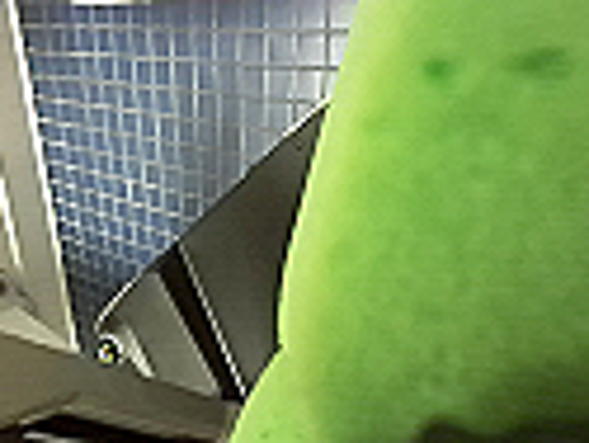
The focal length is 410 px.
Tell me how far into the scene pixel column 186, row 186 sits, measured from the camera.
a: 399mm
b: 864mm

b

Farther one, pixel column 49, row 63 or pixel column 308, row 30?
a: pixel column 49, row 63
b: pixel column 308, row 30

a

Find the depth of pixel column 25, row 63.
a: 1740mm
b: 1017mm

b

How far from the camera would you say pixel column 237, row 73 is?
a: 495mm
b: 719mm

b

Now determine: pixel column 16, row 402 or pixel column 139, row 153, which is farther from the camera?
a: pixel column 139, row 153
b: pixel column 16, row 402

a

